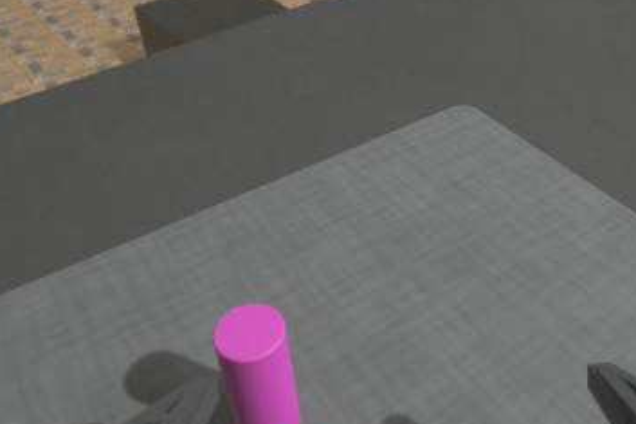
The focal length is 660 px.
### left shift needed to align gripper with the cylinder at <258, 376>? Write 1 for yes and 0 for no.
1

### Which direction, left or right, aligns the end effector with pixel <299, 46>?
left

### Determine how far the end effector tips are from pixel <442, 419>. Give it in centimeters.
5.7 cm

### Along the line the hand is pointing, how far ahead of the fingertips does the cylinder at <258, 376> lie? Give it in centimeters.
1.7 cm

### Estimate the vertical offset, in the tool frame, from the end-effector axis to pixel <299, 46>. Give it in centimeters.
8.5 cm up

